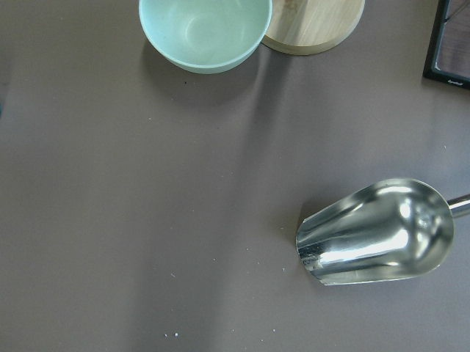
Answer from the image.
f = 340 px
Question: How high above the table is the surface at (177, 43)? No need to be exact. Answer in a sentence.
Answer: Relative to the table, the height of the surface at (177, 43) is 16 mm.

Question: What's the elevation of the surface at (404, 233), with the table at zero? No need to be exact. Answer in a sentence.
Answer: The surface at (404, 233) is 31 mm above the table.

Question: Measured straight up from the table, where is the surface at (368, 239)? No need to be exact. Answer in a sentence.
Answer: Measured up from the table, the surface at (368, 239) is at 24 mm.

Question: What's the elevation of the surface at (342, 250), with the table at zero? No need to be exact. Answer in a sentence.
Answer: Relative to the table, the height of the surface at (342, 250) is 17 mm.

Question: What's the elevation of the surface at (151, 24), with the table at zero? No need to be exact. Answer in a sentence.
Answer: The surface at (151, 24) is 45 mm above the table.

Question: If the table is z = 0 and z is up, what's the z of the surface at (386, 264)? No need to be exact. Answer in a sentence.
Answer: The surface at (386, 264) is 21 mm above the table.

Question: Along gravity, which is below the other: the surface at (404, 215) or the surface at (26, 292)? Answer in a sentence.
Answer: Of the surface at (404, 215) and the surface at (26, 292), the surface at (26, 292) is lower.

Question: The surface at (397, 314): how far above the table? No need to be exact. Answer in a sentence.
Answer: Measured up from the table, the surface at (397, 314) is at 0 mm.

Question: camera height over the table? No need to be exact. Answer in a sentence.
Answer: The camera is 373 mm above the table.

